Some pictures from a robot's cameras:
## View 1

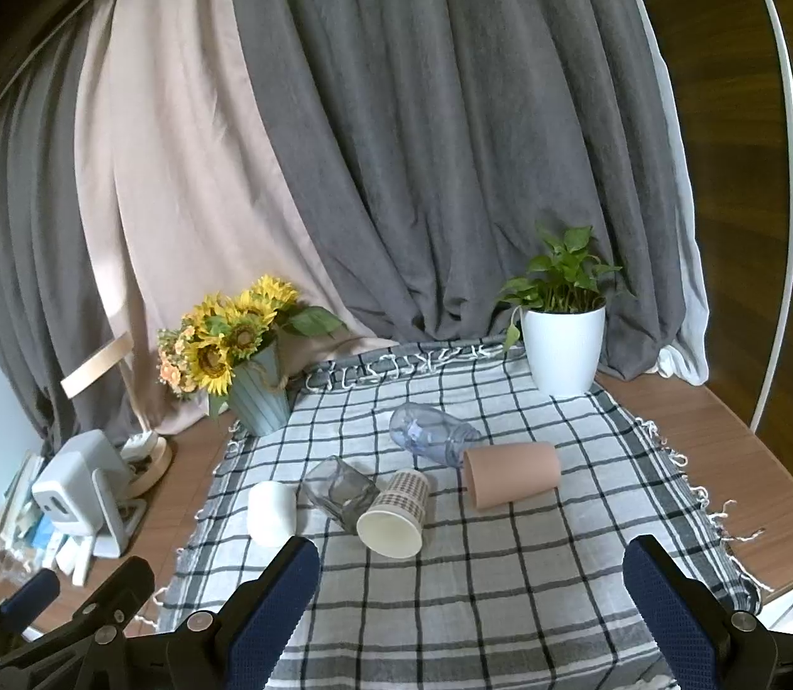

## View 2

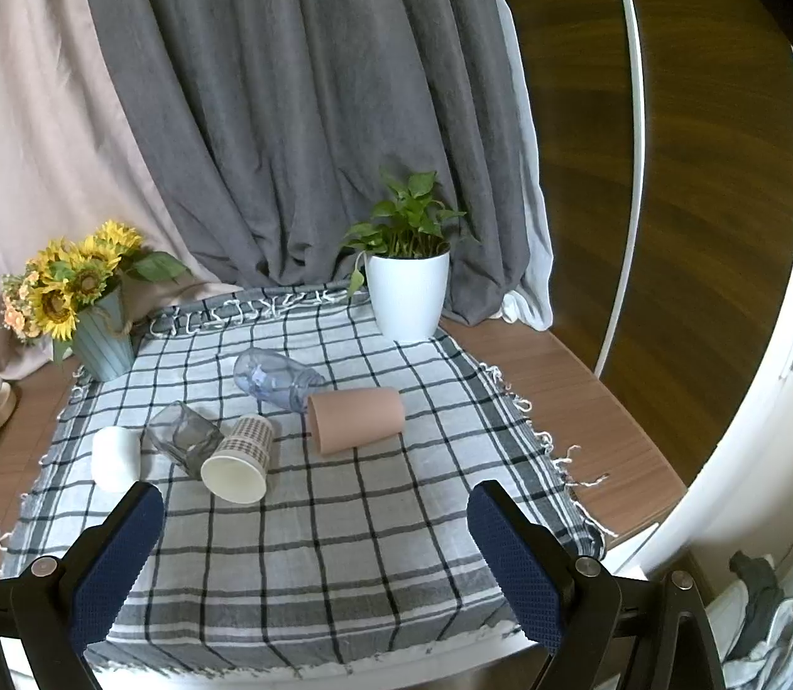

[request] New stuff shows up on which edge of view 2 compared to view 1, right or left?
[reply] right
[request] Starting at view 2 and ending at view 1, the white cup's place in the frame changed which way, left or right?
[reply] right
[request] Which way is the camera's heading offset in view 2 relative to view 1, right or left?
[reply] right
